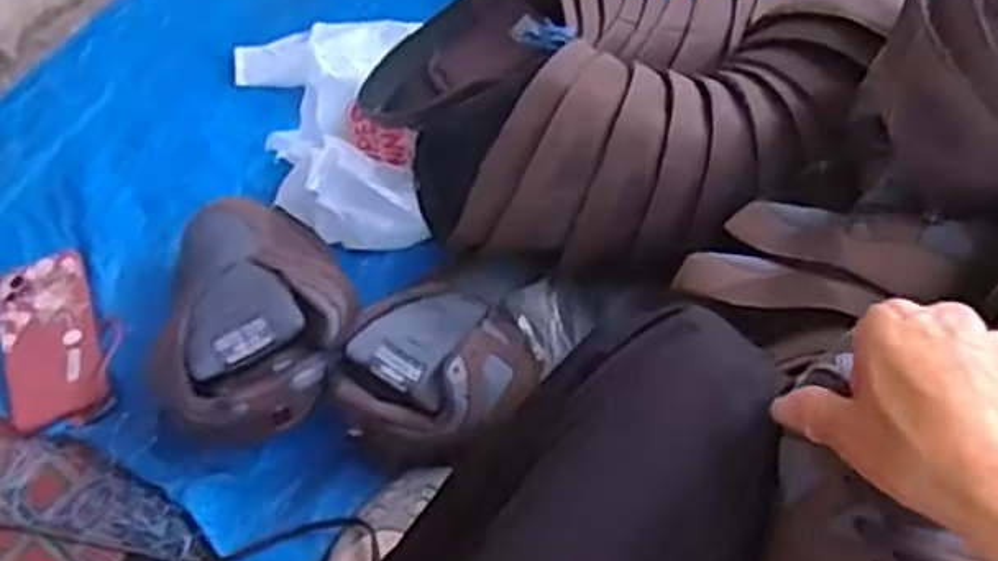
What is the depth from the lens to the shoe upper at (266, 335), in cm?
78.9
